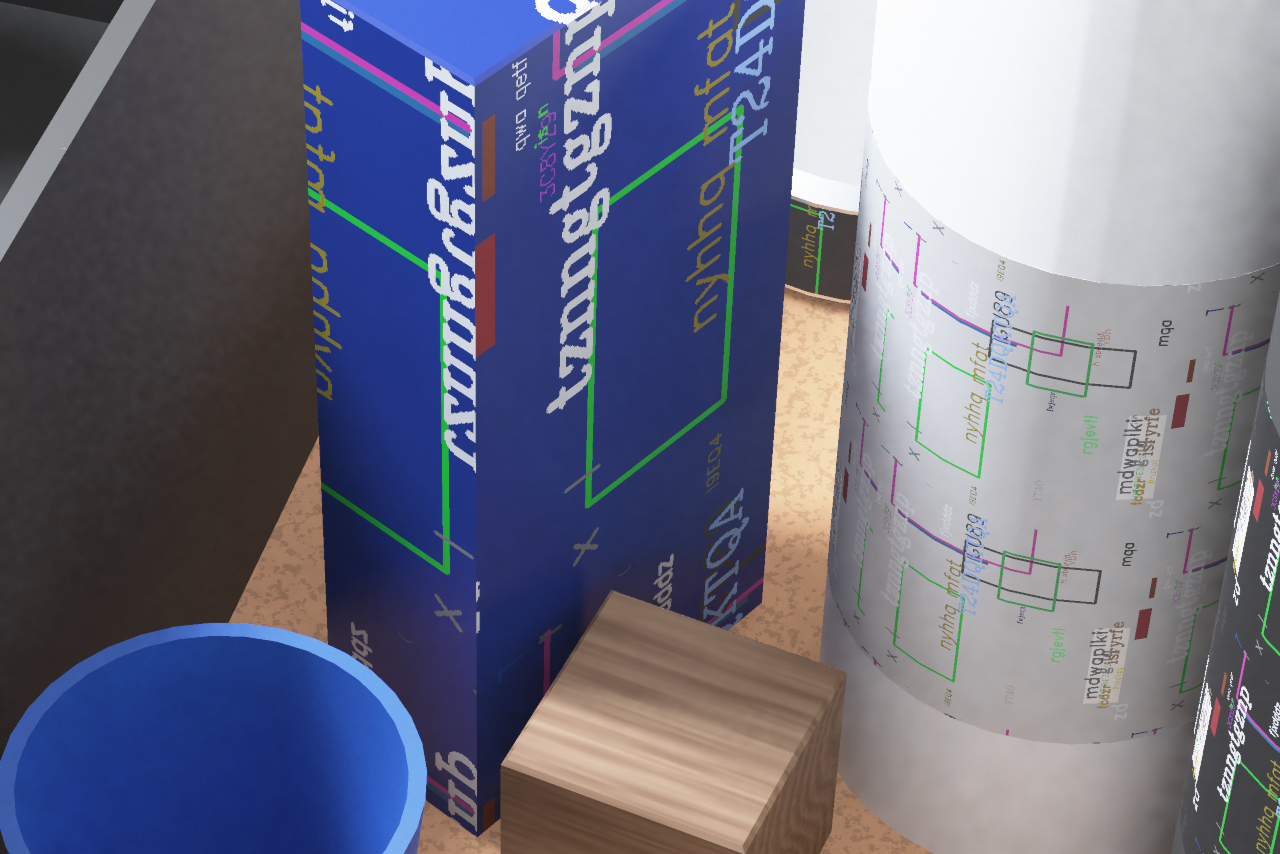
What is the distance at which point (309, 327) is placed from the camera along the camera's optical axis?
0.804 meters

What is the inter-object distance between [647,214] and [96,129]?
0.099m

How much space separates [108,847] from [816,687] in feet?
0.440

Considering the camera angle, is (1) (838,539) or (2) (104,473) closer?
(2) (104,473)

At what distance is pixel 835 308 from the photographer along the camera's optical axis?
862 millimetres

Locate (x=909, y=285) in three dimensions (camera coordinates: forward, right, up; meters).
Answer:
(0.666, 0.046, 0.024)

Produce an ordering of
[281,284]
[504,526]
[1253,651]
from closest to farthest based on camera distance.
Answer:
[1253,651], [504,526], [281,284]

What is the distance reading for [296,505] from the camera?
0.815m

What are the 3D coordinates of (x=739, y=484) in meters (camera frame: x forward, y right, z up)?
(0.762, 0.020, -0.011)

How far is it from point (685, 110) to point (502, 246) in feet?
0.152

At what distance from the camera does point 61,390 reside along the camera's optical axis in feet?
2.155

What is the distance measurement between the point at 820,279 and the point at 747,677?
0.519 ft

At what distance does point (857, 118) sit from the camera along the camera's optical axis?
0.855 meters

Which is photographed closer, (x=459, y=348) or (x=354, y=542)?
(x=459, y=348)

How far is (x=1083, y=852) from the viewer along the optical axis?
0.743m

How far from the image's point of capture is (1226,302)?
0.645 meters

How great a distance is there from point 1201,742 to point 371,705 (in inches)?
5.83

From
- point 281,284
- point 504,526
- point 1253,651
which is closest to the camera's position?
point 1253,651

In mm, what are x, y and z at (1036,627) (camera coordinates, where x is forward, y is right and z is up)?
(700, 71, -36)

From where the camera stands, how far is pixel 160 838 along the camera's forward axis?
68.5 cm

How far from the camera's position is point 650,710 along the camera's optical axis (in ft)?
2.338

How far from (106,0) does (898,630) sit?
297 millimetres
